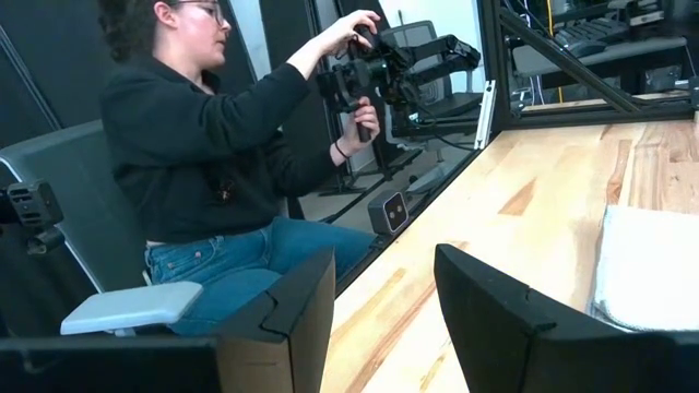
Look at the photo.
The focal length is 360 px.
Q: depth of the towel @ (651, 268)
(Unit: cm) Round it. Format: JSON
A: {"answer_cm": 30}
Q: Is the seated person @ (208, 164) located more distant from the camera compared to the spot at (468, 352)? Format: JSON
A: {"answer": true}
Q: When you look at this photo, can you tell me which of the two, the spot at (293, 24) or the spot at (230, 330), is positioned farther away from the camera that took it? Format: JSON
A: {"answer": "spot at (293, 24)"}
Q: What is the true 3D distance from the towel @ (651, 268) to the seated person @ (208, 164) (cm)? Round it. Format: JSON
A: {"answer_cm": 72}
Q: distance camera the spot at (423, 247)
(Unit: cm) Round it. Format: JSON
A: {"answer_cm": 45}
